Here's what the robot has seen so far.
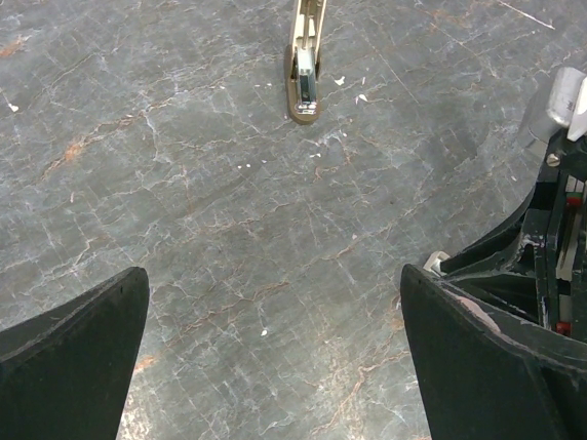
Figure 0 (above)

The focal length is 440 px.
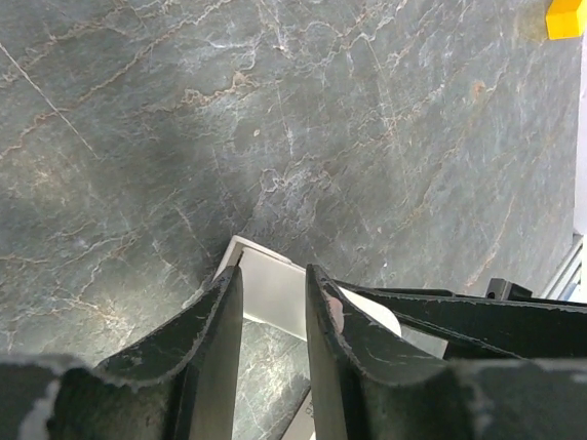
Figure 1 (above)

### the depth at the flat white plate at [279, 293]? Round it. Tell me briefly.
7 in.

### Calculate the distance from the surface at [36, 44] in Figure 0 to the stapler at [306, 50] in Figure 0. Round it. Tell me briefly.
Somewhere around 9 in.

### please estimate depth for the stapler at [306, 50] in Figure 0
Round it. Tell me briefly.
Looks like 14 in.

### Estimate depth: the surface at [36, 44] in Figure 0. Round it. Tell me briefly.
Looks like 14 in.

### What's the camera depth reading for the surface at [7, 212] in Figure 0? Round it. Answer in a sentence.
It's 12 in away.

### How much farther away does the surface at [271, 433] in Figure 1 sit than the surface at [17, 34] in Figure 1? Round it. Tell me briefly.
4 in behind.

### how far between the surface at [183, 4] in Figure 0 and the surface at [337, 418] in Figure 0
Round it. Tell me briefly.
Estimated: 14 in.

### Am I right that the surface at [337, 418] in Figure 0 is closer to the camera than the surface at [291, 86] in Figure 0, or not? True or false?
true

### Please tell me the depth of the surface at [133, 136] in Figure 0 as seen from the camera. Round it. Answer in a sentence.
It's roughly 14 in from the lens.

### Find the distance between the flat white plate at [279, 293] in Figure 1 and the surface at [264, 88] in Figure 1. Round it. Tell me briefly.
Estimated: 3 in.

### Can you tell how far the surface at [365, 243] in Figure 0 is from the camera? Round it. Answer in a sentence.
The surface at [365, 243] in Figure 0 sits about 14 in away.

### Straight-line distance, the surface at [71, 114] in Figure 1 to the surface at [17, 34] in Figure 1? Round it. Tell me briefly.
Somewhere around 1 in.

